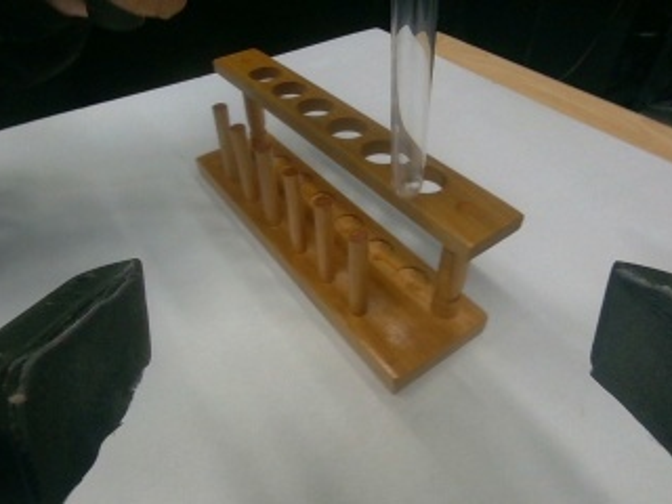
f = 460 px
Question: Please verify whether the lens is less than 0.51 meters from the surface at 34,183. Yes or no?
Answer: Yes.

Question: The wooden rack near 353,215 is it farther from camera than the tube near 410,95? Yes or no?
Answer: Yes.

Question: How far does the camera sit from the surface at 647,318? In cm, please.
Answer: 7.3 centimeters.

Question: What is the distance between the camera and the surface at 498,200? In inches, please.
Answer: 8.2 inches.

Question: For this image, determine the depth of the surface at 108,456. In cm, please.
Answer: 21.0 centimeters.

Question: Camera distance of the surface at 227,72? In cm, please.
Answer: 31.7 centimeters.

